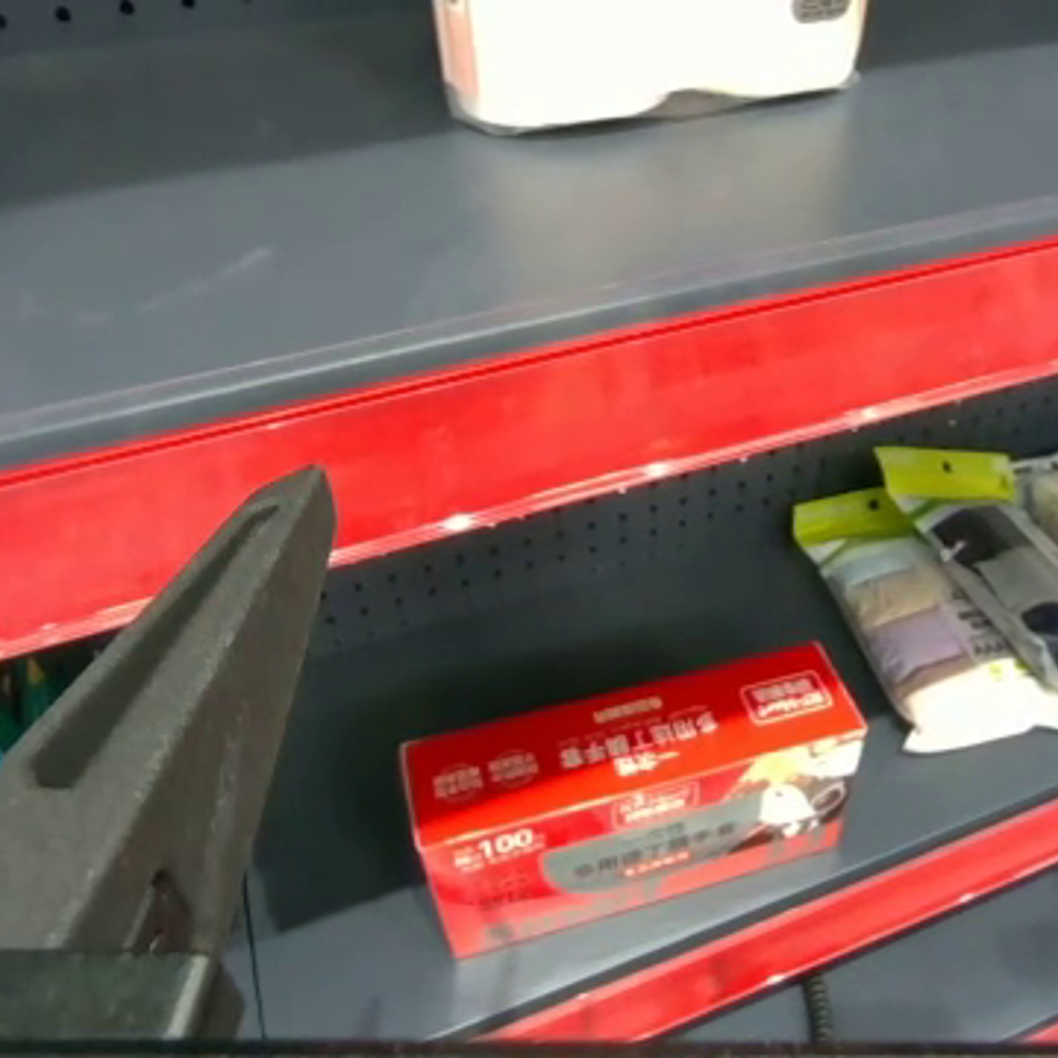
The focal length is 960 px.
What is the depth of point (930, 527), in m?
0.723
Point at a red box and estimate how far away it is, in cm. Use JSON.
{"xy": [636, 792], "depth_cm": 49.6}
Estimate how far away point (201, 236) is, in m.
0.288
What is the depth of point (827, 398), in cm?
27.5
